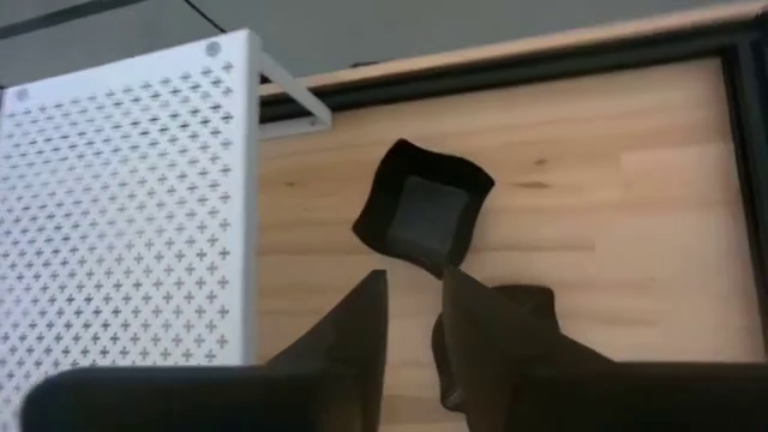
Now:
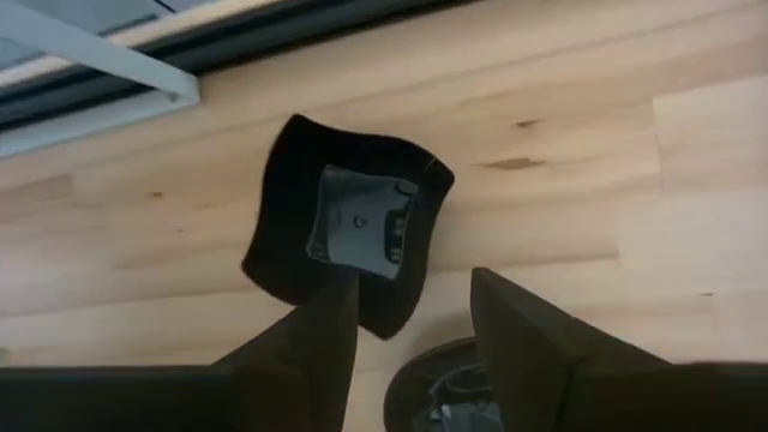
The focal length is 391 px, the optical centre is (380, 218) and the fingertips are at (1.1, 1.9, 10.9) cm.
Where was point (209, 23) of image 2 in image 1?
[352, 81]
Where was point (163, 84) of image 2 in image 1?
[318, 113]
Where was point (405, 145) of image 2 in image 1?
[468, 165]
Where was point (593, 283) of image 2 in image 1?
[575, 265]
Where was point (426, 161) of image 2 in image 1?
[479, 173]
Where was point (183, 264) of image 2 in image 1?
[302, 232]
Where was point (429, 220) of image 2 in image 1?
[473, 216]
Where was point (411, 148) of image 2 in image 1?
[472, 166]
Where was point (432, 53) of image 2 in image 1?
[485, 113]
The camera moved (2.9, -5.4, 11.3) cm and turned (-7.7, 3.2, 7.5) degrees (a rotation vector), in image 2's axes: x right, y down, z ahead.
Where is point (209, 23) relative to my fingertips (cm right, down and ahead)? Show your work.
Match in image 1: (352, 81)
Lens distortion: small
With the camera's turn undone = (352, 81) rotated by (7.7, -3.2, -7.5) degrees = (305, 24)
Parallax in x = 305 - 209 = 96 px
Pixels from centre = 305 - 380 = -75 px
Depth = (focal length · move right - pixels from centre · move ahead) / parallax = (391 · 2.9 - (-75) · 11.3) / 96 = (1133.9 - (-847.5)) / 96 = 1981.4 / 96 = 20.6 cm
Right of the camera ≈ -9.1 cm
Down from the camera ≈ -10.4 cm
Offset = (right, down, depth) - fingertips = (-9.1, -10.4, 20.6) - (1.1, 1.9, 10.9) = (-10.2, -12.3, 9.7) cm
Between the fingers? no
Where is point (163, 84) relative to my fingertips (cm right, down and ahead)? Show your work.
Match in image 1: (318, 113)
Lens distortion: small
With the camera's turn undone = (318, 113) rotated by (7.7, -3.2, -7.5) degrees = (274, 64)
Parallax in x = 274 - 163 = 111 px
Pixels from centre = 274 - 380 = -106 px
Depth = (focal length · move right - pixels from centre · move ahead) / parallax = (391 · 2.9 - (-106) · 11.3) / 111 = (1133.9 - (-1197.8)) / 111 = 2331.7 / 111 = 21.0 cm
Right of the camera = (x - centre x) · depth / focal length = (163 - 380) · 21.0 / 391 = -11.7 cm
Down from the camera = (y - centre y) · depth / focal length = (84 - 218) · 21.0 / 391 = -7.2 cm
Offset = (right, down, depth) - fingertips = (-11.7, -7.2, 21.0) - (1.1, 1.9, 10.9) = (-12.8, -9.1, 10.1) cm
Between the fingers? no
